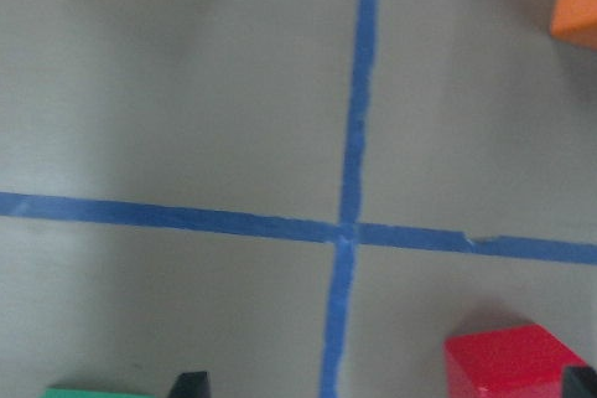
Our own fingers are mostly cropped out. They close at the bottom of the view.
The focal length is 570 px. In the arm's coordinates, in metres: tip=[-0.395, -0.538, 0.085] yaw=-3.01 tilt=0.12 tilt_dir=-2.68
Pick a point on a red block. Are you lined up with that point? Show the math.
Red block: pixel (504, 372)
Spot straight below the gripper: (338, 284)
Offset right in the image ≈ 0.064 m
Offset up in the image ≈ -0.030 m
Image right, in the arm's axes = (cos(yaw), sin(yaw)) = (cos(-3.01), sin(-3.01)) = (-0.991, -0.131)
Image up, in the arm's axes = (-sin(yaw), cos(yaw)) = (0.131, -0.991)
Move = offset right × image right + offset up × image up = 0.064 × (-0.991, -0.131) + (-0.030) × (0.131, -0.991) = (-0.067, 0.021) m
Target = tip + move = (-0.395, -0.538) + (-0.067, 0.021) = (-0.462, -0.517) m
Distance to move = √((-0.067)² + 0.021²) = 0.070 m
Lined up (within 0.02 m)? 0.070 ≥ 0.02, so no
